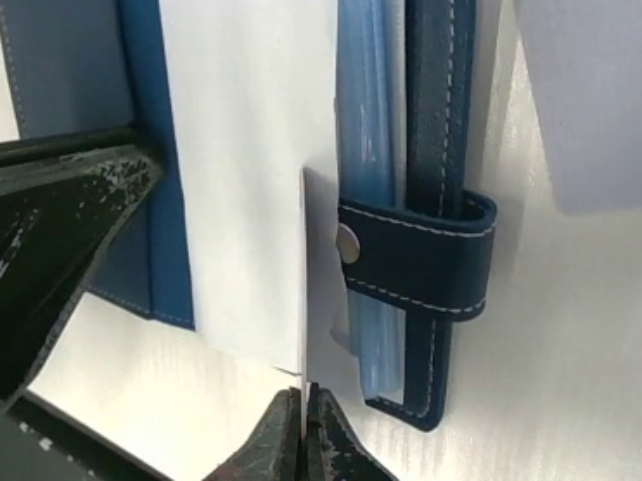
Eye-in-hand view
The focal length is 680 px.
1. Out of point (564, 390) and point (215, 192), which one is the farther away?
The more distant is point (215, 192).
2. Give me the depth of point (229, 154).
About 16.3 cm from the camera.
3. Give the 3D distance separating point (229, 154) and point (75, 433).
19.8 cm
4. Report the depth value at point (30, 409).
Roughly 32.2 cm from the viewpoint.
